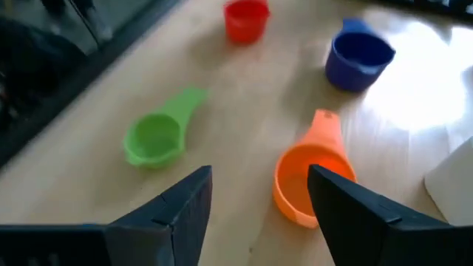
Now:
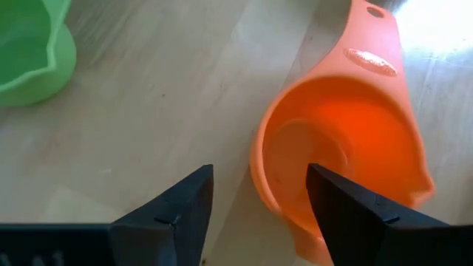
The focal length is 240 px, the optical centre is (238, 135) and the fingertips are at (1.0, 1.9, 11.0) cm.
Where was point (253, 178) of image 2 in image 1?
[276, 201]
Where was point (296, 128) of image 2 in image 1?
[295, 175]
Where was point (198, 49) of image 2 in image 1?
[242, 136]
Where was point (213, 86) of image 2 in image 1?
[249, 156]
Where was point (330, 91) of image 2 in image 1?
[306, 152]
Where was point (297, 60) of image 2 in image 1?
[292, 140]
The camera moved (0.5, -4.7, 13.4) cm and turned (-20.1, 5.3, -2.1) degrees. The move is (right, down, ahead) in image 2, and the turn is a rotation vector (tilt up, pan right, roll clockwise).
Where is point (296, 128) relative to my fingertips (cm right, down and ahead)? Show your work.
Same point in image 1: (295, 175)
Lens distortion: small
With the camera's turn undone = (295, 175) rotated by (20.1, -5.3, 2.1) degrees = (272, 92)
Disparity in y = 92 - 128 = -36 px
Pixels from centre = 92 - 135 = -43 px
Depth = (focal length · move down - pixels from centre · move ahead) / disparity = (240 · (-4.7) - (-43) · 13.4) / (-36) = (-1128 - (-576.2)) / (-36) = -551.8 / (-36) = 15.3 cm
Right of the camera = (x - centre x) · depth / focal length = (296 - 238) · 15.3 / 240 = 3.7 cm
Down from the camera = (y - centre y) · depth / focal length = (128 - 135) · 15.3 / 240 = -0.4 cm
From the fingertips = (right, down, depth) - fingertips = (3.7, -0.4, 15.3) - (1.0, 1.9, 11.0) = (2.7, -2.3, 4.3) cm
Between the fingers? no
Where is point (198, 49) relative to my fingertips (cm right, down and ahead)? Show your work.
Same point in image 1: (242, 136)
Lens distortion: small
With the camera's turn undone = (242, 136) rotated by (20.1, -5.3, 2.1) degrees = (221, 48)
Disparity in x = 221 - 198 = 23 px
Pixels from centre = 221 - 238 = -17 px
Depth = (focal length · move right - pixels from centre · move ahead) / disparity = (240 · 0.5 - (-17) · 13.4) / 23 = (120 - (-227.8)) / 23 = 347.8 / 23 = 15.1 cm
Right of the camera = (x - centre x) · depth / focal length = (198 - 238) · 15.1 / 240 = -2.5 cm
Down from the camera = (y - centre y) · depth / focal length = (49 - 135) · 15.1 / 240 = -5.4 cm
From the fingertips = (right, down, depth) - fingertips = (-2.5, -5.4, 15.1) - (1.0, 1.9, 11.0) = (-3.5, -7.3, 4.1) cm
Between the fingers? no
